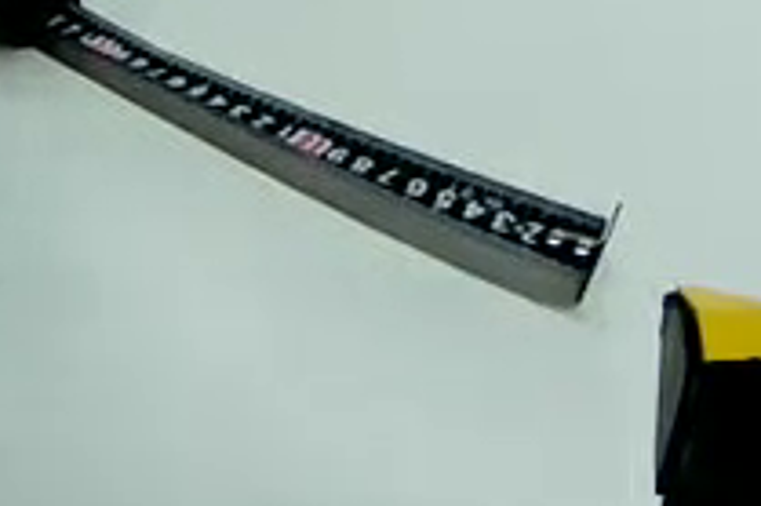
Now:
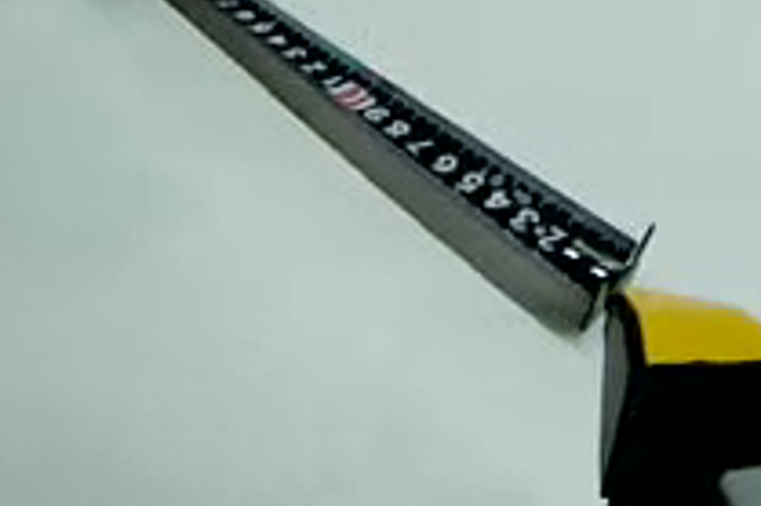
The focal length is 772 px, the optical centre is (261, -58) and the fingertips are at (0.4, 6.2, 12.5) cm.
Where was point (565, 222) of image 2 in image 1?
[539, 216]
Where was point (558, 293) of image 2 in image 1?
[552, 277]
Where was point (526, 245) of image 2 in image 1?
[512, 243]
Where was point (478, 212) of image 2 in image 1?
[460, 224]
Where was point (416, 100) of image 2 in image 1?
[372, 135]
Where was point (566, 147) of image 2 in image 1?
[508, 149]
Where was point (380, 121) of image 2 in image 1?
[343, 161]
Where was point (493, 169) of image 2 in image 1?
[461, 184]
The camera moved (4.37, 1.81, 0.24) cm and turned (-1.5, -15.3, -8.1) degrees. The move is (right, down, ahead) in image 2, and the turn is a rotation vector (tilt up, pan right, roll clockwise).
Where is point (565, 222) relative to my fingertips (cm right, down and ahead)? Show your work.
In image 1: (539, 216)
Lens distortion: noticeable, but triangulation still works here
Without the rotation = (539, 216) rotated by (1.5, 15.3, 8.1) degrees = (749, 287)
Disparity in x = 749 - 565 = 184 px
Pixels from centre = 749 - 261 = 488 px
Depth = (focal length * move right - pixels from centre * move ahead) / disparity = (772 * 4.37 - 488 * 0.24) / 184 = (3373.64 - 117.12) / 184 = 3256.52 / 184 = 17.7 cm
Right of the camera ~ 7.8 cm
Down from the camera ~ 7.2 cm
From the fingertips = (right, down, depth) - fingertips = (7.8, 7.2, 17.7) - (0.4, 6.2, 12.5) = (7.4, 1.0, 5.2) cm
Is that point where the fingertips would close? no
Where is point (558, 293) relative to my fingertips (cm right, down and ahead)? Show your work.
In image 1: (552, 277)
Lens distortion: noticeable, but triangulation still works here
Without the rotation = (552, 277) rotated by (1.5, 15.3, 8.1) degrees = (754, 357)
Disparity in x = 754 - 558 = 196 px
Pixels from centre = 754 - 261 = 493 px
Depth = (focal length * move right - pixels from centre * move ahead) / disparity = (772 * 4.37 - 493 * 0.24) / 196 = (3373.64 - 118.32) / 196 = 3255.32 / 196 = 16.6 cm
Right of the camera ~ 7.3 cm
Down from the camera ~ 8.6 cm
From the fingertips = (right, down, depth) - fingertips = (7.3, 8.6, 16.6) - (0.4, 6.2, 12.5) = (6.9, 2.4, 4.1) cm
Is that point where the fingertips would close? no
